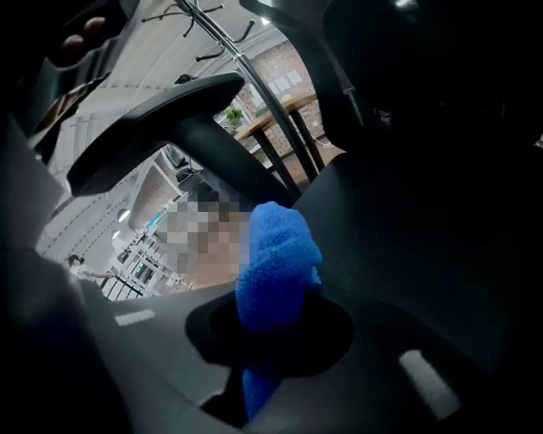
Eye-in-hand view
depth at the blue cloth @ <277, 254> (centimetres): 7.3
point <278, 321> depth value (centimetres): 6.6
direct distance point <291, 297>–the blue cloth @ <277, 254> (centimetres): 2.8
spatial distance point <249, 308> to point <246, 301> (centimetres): 0.5
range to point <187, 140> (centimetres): 12.3
